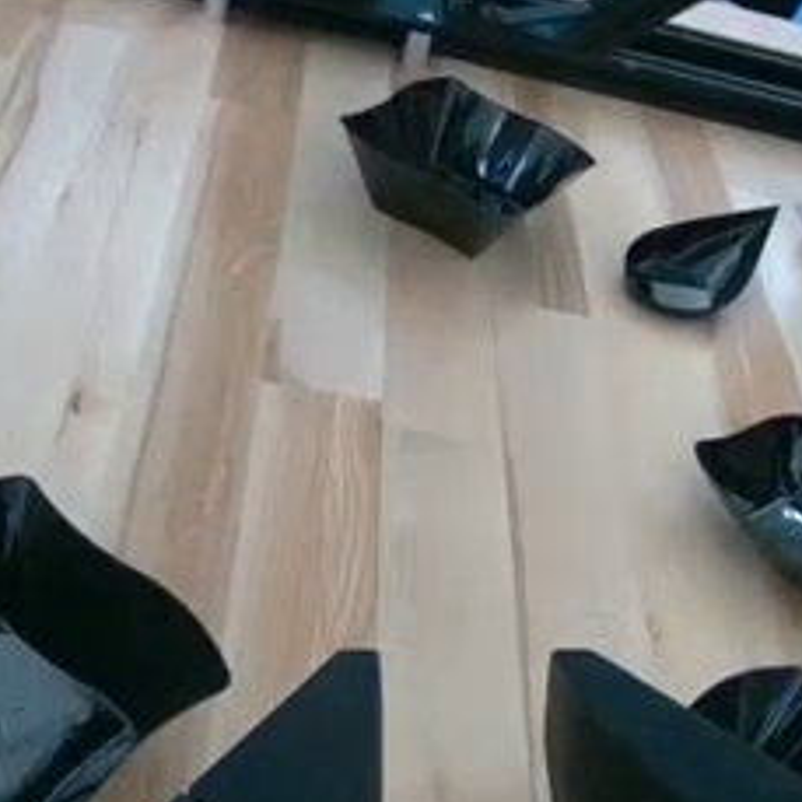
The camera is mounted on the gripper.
Prompt: how wide would u say the dark pointed plate at (467,162) is
A rough figure will do.
Response: 86 mm.

Prompt: Can you tell how far the dark pointed plate at (467,162) is from the camera? A rough figure will do.
Response: 497 mm.

